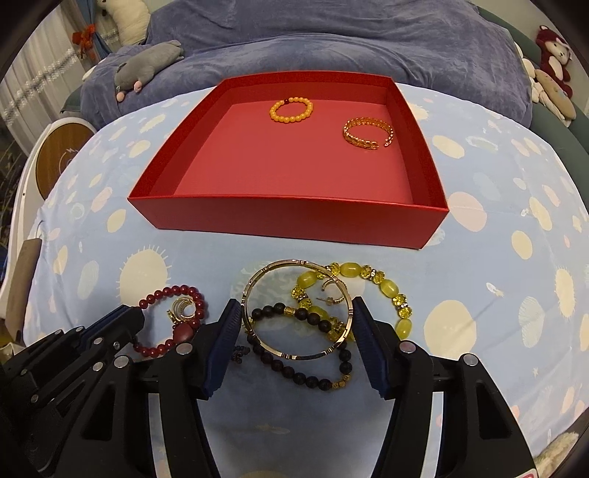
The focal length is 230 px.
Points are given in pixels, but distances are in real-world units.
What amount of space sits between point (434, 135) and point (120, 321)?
37.5 centimetres

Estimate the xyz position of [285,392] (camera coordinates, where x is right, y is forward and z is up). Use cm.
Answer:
(-0.6, 12.3, -9.1)

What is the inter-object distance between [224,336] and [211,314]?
0.071m

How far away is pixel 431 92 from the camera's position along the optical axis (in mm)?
304

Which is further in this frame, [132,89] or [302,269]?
[132,89]

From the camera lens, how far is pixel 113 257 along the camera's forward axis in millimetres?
186

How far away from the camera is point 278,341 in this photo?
0.461 ft

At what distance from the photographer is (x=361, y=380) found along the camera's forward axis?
12.2 cm

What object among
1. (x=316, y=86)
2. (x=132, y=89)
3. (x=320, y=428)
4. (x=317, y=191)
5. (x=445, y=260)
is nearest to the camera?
(x=320, y=428)

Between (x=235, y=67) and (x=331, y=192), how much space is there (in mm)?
804

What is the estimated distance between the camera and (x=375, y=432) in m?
0.102

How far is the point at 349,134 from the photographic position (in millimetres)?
218

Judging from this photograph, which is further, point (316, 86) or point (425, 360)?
point (316, 86)

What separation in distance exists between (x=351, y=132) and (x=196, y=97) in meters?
0.339

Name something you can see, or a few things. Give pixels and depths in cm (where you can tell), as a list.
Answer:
- bedsheet [497,228]
- gold bangle [295,265]
- red box [291,217]: 14.7 cm

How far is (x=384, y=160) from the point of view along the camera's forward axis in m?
0.207

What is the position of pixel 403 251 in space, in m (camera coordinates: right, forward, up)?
(0.082, 0.161, -0.003)

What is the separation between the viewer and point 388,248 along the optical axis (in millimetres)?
163
